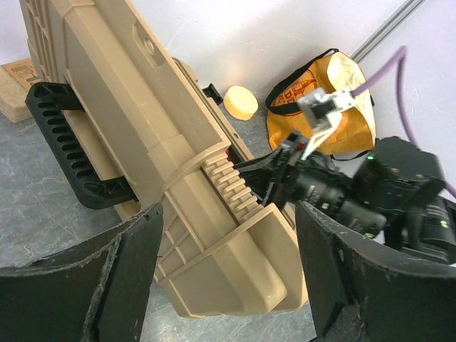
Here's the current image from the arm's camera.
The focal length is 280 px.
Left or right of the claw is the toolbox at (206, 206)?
Looks like left.
